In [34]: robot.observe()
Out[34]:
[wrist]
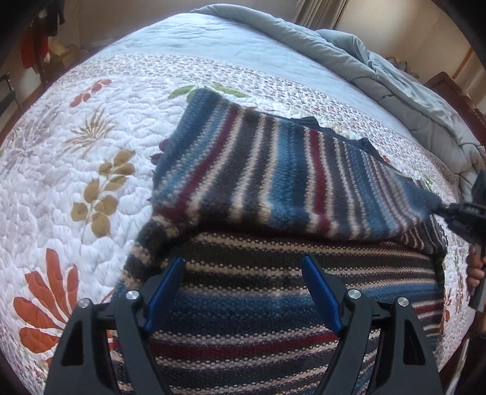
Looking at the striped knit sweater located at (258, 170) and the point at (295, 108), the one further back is the point at (295, 108).
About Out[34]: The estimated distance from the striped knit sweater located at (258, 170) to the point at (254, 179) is 0.5 in.
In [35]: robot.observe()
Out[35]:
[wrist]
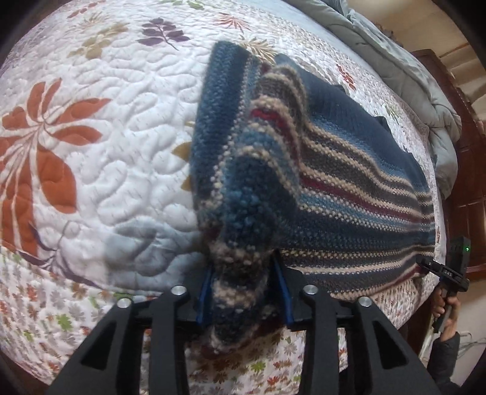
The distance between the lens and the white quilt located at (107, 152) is 3.7 in.
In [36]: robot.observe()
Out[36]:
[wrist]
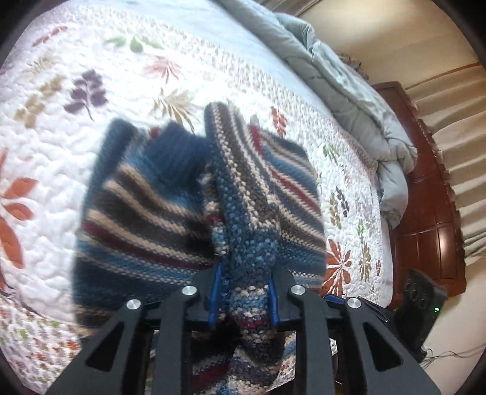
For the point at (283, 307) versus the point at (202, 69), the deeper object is the point at (202, 69).
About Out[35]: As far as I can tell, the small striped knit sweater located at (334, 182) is 5.4 in from the camera.
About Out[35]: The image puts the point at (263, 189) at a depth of 3.0 in.
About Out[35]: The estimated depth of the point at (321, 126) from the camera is 5.6 in.
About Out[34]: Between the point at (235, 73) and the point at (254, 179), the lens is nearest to the point at (254, 179).
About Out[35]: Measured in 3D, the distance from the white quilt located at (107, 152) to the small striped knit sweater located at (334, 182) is 6.6 in.
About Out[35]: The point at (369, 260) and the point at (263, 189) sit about 5.7 in from each other.
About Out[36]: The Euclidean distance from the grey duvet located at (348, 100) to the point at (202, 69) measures 26.0 in.
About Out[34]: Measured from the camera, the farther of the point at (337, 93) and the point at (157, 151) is the point at (337, 93).
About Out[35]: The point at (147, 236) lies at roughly 3.9 in from the camera.
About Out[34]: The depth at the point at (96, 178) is 5.7 in.
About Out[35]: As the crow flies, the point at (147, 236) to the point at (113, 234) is 0.9 in.
